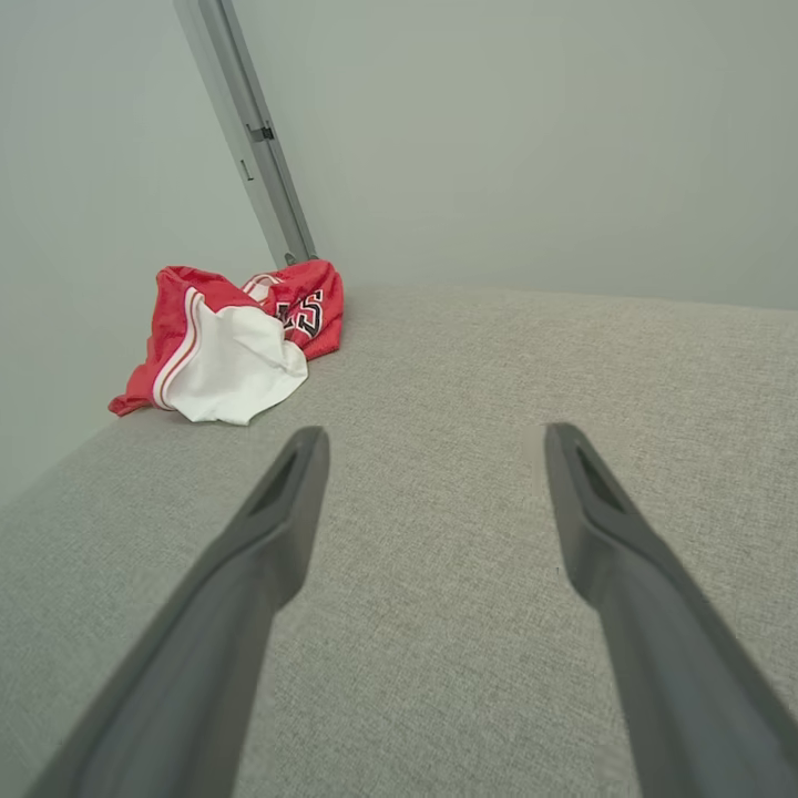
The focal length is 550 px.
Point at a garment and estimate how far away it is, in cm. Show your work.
Pixel: (236, 339)
Edge pixels: (147, 342), (338, 342)
Size in pixels = 338 - 147 = 191 px
Actual size ≈ 16.1 cm
Depth = focal length × actual size / size in pixels = 550 × 16.1 / 191 = 46.4 cm
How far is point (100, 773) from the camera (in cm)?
5.2
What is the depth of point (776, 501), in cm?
25.3
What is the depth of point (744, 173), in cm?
65.7
